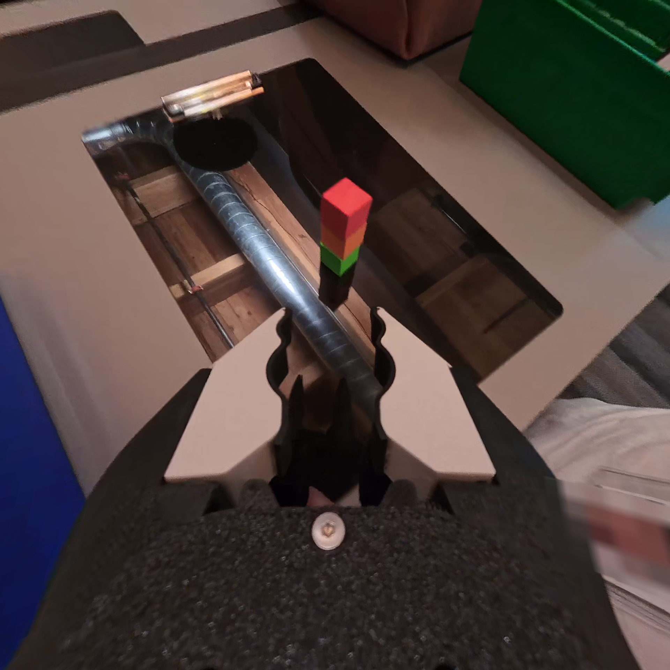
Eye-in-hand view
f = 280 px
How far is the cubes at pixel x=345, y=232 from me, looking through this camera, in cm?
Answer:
20.4 centimetres.
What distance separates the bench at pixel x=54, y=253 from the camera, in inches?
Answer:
It's about 9.7 inches away.
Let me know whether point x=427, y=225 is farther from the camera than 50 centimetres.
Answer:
no
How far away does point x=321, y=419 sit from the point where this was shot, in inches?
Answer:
Close to 8.5 inches.
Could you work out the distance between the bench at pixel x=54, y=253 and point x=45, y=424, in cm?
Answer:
~15.1 centimetres
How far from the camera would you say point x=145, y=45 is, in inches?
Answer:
About 14.0 inches.
